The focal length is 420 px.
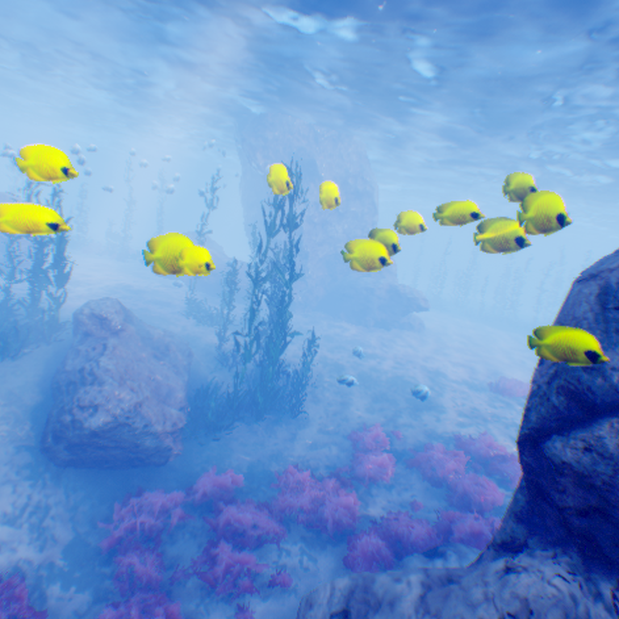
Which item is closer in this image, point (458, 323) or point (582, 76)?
point (582, 76)

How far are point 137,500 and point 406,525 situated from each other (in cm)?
640

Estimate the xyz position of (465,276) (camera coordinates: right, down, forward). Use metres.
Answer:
(16.34, -3.59, 44.38)

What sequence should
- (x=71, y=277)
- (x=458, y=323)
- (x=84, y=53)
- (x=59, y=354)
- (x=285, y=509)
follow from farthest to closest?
(x=458, y=323), (x=71, y=277), (x=84, y=53), (x=59, y=354), (x=285, y=509)

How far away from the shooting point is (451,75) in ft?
53.7

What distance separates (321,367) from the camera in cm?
1904

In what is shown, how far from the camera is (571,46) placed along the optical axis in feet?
41.9

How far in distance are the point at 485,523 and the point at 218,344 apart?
1191 centimetres

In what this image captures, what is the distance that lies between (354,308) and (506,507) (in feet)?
76.5

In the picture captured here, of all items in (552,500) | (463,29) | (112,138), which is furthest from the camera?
(112,138)

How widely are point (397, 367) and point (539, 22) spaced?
14265 mm

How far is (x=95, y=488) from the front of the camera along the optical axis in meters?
10.7

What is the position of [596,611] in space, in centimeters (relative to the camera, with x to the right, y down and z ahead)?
(267, 280, 425)

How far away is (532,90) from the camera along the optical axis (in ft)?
53.9

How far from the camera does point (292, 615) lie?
850cm

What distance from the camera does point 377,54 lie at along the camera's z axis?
51.3 ft

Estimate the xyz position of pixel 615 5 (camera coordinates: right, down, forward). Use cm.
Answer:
(791, -786, 1048)

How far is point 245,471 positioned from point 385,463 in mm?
4165

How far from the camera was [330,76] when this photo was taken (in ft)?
61.7

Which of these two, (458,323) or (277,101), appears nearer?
(277,101)

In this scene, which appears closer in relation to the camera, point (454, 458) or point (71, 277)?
point (454, 458)

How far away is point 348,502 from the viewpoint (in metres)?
11.1

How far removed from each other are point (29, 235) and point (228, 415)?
1015cm
